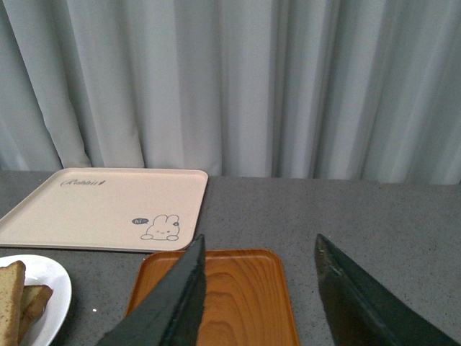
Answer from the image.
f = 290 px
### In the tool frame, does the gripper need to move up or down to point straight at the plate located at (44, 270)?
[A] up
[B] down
B

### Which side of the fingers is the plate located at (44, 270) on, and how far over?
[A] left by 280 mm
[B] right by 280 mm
A

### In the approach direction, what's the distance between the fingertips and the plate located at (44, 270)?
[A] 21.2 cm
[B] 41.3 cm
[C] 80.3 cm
A

